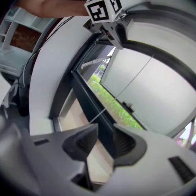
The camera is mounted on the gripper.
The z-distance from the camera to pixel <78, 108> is 87.4cm.
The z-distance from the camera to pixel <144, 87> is 33.5cm.
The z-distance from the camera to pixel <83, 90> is 27.1cm.
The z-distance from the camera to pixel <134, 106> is 40.4cm.
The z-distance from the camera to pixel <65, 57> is 36.2cm.
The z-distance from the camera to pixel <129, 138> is 6.0cm.
